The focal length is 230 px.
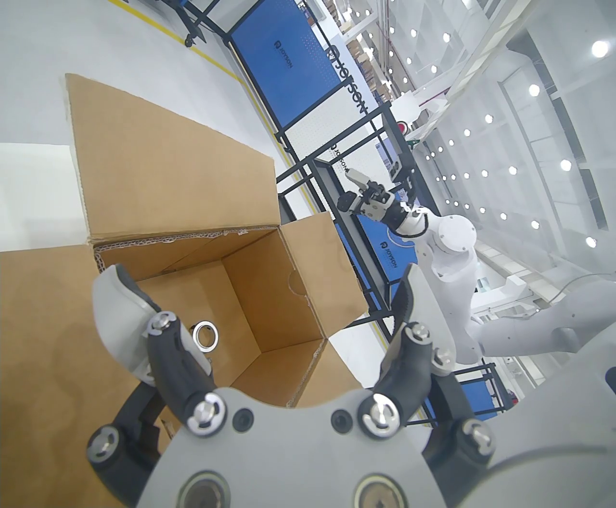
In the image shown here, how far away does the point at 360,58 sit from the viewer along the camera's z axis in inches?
161.69

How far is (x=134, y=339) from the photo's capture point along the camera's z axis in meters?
0.07

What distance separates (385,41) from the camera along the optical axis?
4.33 meters

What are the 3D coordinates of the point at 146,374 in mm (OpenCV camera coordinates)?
(-50, 39, 75)

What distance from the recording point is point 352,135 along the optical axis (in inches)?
113.03

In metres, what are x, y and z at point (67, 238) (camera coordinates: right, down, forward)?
(-0.285, -0.024, 0.273)

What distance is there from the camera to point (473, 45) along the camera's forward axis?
3.25 m

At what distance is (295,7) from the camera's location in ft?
8.69

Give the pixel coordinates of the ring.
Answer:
(205, 334)

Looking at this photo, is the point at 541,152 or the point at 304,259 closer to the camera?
the point at 304,259

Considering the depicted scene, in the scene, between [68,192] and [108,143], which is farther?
[68,192]

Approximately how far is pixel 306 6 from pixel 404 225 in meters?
3.72

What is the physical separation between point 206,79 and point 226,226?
101.97 inches

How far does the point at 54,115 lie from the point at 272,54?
9.882ft

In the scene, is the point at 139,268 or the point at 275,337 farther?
the point at 275,337

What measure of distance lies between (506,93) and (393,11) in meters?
2.50

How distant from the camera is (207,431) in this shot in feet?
0.17

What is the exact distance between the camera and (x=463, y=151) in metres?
4.92
